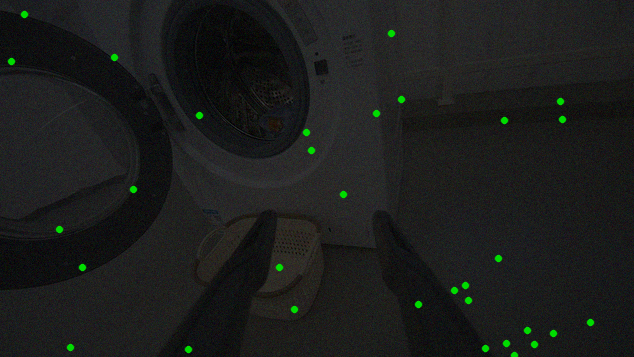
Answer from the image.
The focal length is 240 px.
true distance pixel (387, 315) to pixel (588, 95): 104.9 centimetres
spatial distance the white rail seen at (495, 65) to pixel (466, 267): 78.4 centimetres
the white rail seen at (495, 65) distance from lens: 86.6 centimetres
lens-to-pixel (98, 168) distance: 42.2 centimetres
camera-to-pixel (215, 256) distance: 57.0 centimetres
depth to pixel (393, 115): 52.1 centimetres
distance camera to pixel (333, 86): 40.3 centimetres
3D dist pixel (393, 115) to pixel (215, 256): 51.6 centimetres
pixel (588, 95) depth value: 80.5 centimetres
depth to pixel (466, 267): 48.7 centimetres
